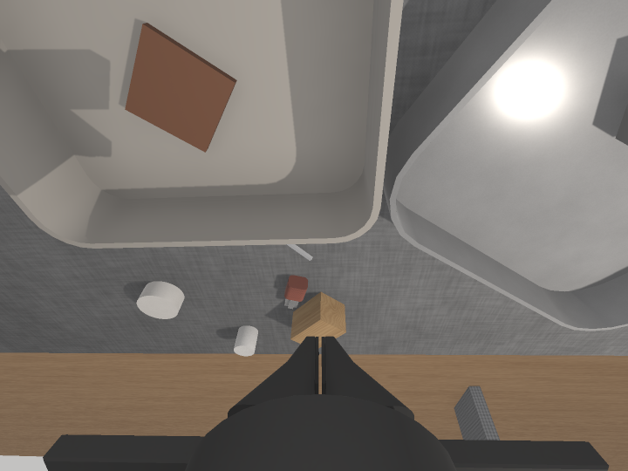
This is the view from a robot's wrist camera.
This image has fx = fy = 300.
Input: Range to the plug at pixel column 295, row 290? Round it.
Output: Its depth is about 26 centimeters.
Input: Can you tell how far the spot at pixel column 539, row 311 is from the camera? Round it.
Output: The spot at pixel column 539, row 311 sits about 23 centimeters away.
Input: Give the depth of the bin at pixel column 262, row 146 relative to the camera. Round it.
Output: About 18 centimeters from the camera.
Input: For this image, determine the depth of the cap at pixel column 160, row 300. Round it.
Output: Depth: 27 centimeters.
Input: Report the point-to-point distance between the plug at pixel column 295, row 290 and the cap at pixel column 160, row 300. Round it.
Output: Somewhere around 12 centimeters.
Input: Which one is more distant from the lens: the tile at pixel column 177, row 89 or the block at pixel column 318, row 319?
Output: The more distant is the block.
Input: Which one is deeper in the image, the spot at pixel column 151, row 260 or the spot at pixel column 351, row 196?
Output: It would be the spot at pixel column 151, row 260.
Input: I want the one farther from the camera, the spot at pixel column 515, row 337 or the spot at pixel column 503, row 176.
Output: My answer is the spot at pixel column 515, row 337.
